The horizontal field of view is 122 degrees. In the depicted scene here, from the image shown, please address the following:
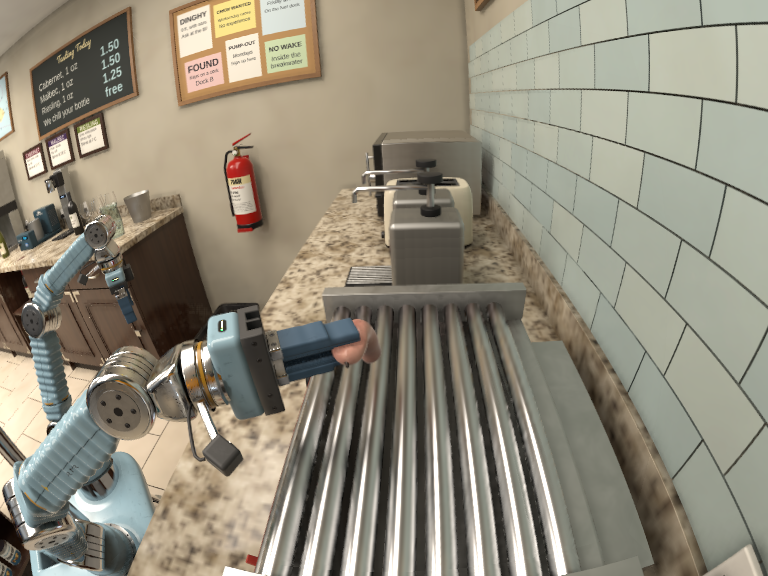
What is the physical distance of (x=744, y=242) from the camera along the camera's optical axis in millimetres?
205

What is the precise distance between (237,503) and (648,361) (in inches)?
22.53

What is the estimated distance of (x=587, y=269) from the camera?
1.825 feet

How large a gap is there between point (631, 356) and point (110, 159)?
272.1cm

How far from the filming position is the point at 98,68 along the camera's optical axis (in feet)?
4.844

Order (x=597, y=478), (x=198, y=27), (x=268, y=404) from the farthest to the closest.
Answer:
(x=198, y=27)
(x=597, y=478)
(x=268, y=404)

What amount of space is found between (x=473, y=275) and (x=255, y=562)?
0.799 m

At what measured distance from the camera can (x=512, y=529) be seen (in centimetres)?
24.0

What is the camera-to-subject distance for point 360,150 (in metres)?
1.760

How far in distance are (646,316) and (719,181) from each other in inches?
7.98

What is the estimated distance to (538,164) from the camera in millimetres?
762

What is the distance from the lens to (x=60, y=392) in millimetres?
685

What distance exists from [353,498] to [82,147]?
9.044 feet

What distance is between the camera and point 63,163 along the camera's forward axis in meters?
1.779

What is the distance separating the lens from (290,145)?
176.1 centimetres

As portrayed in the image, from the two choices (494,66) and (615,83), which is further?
(494,66)

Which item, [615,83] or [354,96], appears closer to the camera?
[615,83]

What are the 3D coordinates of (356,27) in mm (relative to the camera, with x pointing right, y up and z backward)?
(-134, 1268, -1441)

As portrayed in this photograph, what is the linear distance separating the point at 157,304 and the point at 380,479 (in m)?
1.884

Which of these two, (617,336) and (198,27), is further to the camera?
(198,27)

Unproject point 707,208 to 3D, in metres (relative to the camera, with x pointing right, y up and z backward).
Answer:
(0.324, 0.080, -0.253)

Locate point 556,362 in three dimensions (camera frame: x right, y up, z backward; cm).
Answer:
(27.4, -11.8, -52.2)

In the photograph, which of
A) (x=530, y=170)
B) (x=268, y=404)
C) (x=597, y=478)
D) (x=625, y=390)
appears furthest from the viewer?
(x=530, y=170)
